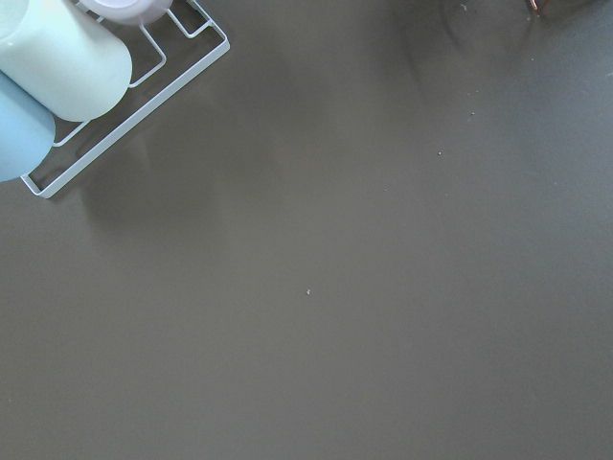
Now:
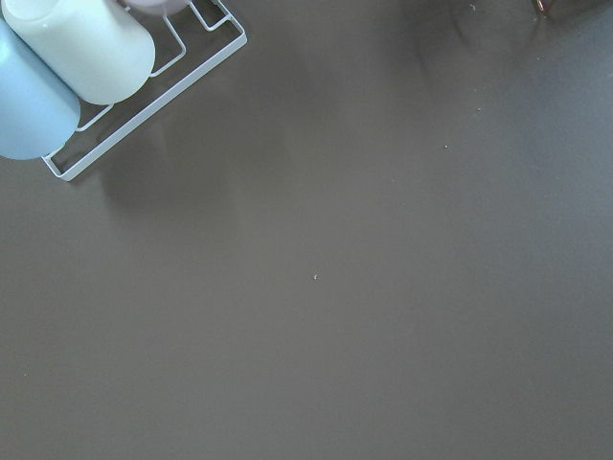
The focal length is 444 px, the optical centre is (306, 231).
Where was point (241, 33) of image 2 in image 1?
[224, 39]
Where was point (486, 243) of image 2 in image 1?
[482, 254]
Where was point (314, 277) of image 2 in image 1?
[306, 293]
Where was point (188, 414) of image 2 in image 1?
[179, 438]
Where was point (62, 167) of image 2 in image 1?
[41, 183]
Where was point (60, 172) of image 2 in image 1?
[39, 189]
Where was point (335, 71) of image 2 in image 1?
[323, 77]
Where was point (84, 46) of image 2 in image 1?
[54, 63]
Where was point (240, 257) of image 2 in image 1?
[229, 274]
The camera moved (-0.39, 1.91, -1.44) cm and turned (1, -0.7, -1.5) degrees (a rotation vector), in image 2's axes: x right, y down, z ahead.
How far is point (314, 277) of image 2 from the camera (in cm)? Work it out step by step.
Match in image 1: (306, 293)
Lens distortion: small
With the camera's turn undone = (306, 293) rotated by (-1, 0.7, 1.5) degrees = (310, 301)
Parallax in y = 301 − 277 = 24 px
Pixels from centre = 301 − 231 = 70 px
Depth = (focal length × move down − pixels from centre × move ahead) ÷ parallax = (444 × 1.91 − 70 × (-1.44)) ÷ 24 = (848.04 − (-100.8)) ÷ 24 = 948.84 ÷ 24 = 39.5 cm
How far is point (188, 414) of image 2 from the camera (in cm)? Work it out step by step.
Match in image 1: (179, 438)
Lens distortion: small
With the camera's turn undone = (179, 438) rotated by (-1, 0.7, 1.5) degrees = (178, 443)
Parallax in y = 443 − 414 = 29 px
Pixels from centre = 443 − 231 = 212 px
Depth = (focal length × move down − pixels from centre × move ahead) ÷ parallax = (444 × 1.91 − 212 × (-1.44)) ÷ 29 = (848.04 − (-305.28)) ÷ 29 = 1153.32 ÷ 29 = 39.8 cm
